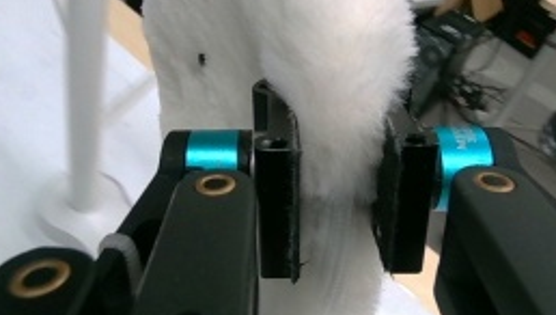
<question>Is the fur located at (309, 44) nearer the camera than point (445, 115), or is it the reverse?</question>
<answer>fur located at (309, 44)</answer>
<question>Is point (354, 313) nearer the camera than point (449, 42), or is it the reverse?</question>
<answer>point (354, 313)</answer>
<question>Work out how far the fur located at (309, 44) is from point (345, 288). Report lengths in m. Digits only.</question>
<answer>0.059</answer>
<question>Point (328, 221) — depth, in m? Digits only.</question>
<answer>0.105</answer>
<question>What's the depth of point (345, 288) in this frame, in m? Digits only.</question>
<answer>0.115</answer>
<question>Say the depth of point (337, 124). Report lengths in m. Digits only.</question>
<answer>0.096</answer>
